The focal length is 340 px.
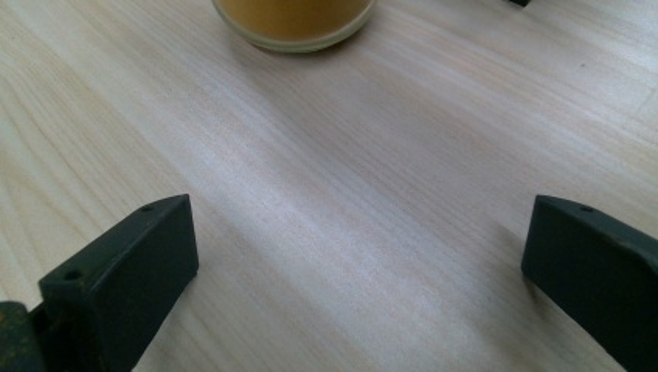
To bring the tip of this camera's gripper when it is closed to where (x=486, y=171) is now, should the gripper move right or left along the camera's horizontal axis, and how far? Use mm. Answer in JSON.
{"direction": "right", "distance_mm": 33}

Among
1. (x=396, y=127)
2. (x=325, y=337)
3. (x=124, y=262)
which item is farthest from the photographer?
(x=396, y=127)

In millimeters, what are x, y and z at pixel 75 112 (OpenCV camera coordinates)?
(-74, -21, 97)

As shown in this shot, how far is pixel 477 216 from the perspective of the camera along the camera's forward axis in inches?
3.24

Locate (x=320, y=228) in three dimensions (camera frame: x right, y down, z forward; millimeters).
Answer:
(-2, 10, 81)

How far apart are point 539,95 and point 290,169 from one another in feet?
0.252

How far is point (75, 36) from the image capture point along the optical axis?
112 mm

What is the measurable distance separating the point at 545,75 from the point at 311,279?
9.4 cm

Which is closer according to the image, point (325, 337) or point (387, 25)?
point (325, 337)

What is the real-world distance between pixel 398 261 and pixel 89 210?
77 millimetres

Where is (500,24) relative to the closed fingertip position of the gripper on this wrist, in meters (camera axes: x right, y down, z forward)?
(0.050, -0.061, 0.001)

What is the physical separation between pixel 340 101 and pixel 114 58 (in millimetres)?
75

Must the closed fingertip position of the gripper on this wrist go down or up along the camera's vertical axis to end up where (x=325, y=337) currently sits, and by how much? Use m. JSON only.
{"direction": "down", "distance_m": 0.025}

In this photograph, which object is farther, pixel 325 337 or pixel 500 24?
pixel 500 24

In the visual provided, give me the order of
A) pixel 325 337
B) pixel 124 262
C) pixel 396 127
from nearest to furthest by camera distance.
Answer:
1. pixel 124 262
2. pixel 325 337
3. pixel 396 127

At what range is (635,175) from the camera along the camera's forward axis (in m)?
0.087

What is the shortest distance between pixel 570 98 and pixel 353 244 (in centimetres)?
7.9

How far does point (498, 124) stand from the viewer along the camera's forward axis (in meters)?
0.095

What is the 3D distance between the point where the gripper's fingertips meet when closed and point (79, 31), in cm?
11.0

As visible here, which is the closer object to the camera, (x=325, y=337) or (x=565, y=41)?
(x=325, y=337)

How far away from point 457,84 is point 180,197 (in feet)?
0.274

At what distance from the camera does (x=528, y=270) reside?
2.83 inches

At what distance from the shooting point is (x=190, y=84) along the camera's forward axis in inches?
4.02

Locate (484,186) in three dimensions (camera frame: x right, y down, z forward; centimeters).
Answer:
(4.0, 0.0, 8.6)

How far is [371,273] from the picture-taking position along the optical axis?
7.6cm

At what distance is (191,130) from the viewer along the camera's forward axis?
0.309 ft

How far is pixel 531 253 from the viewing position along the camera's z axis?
0.067m
